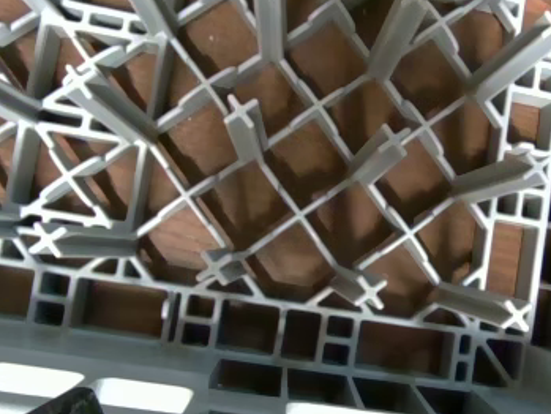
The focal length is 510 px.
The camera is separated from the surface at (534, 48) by 7.5 inches.
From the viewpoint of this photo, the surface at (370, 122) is 10.4 inches away.
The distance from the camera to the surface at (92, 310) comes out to 10.3 inches.
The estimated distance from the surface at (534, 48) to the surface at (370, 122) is 3.6 inches.
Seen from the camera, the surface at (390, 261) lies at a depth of 10.2 inches.
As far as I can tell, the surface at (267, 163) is 10.4 inches from the camera.
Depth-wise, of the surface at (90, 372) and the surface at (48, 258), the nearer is the surface at (90, 372).
